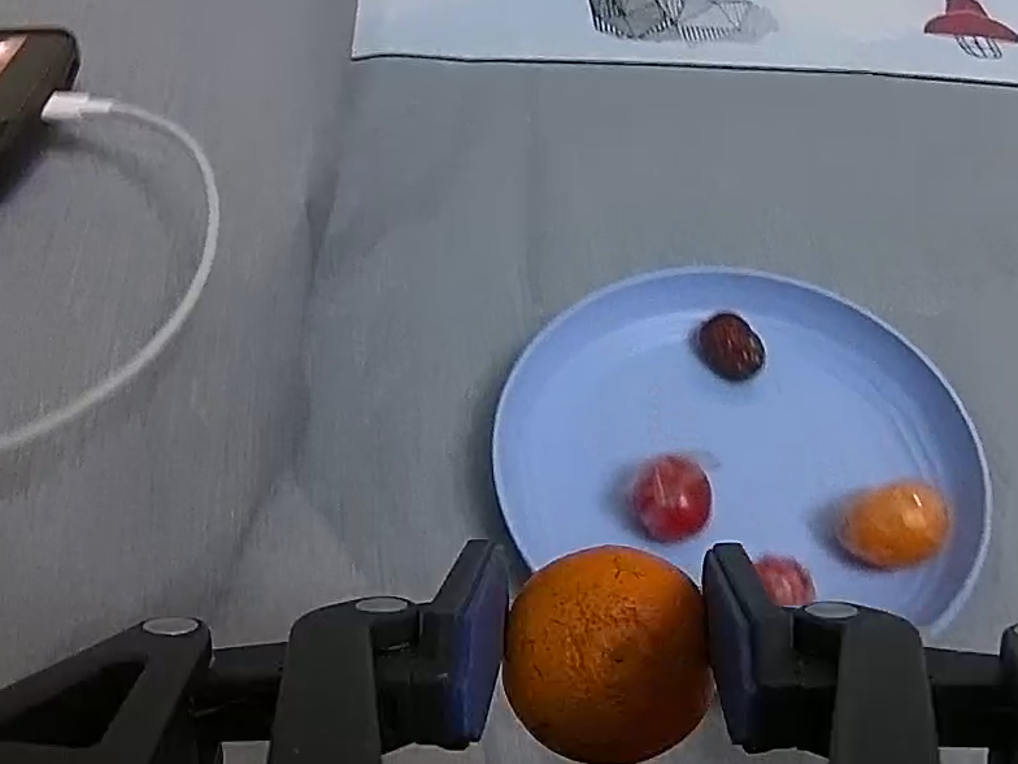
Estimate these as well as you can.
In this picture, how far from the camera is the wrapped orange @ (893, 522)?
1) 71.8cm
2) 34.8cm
2) 34.8cm
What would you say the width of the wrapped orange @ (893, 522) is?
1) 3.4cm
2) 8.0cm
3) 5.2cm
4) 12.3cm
1) 3.4cm
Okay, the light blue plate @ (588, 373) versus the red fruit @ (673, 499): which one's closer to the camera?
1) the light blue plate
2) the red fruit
2) the red fruit
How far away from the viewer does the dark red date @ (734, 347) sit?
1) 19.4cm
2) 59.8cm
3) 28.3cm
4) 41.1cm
4) 41.1cm
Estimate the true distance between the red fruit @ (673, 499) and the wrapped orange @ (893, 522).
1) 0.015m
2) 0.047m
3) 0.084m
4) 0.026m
3) 0.084m
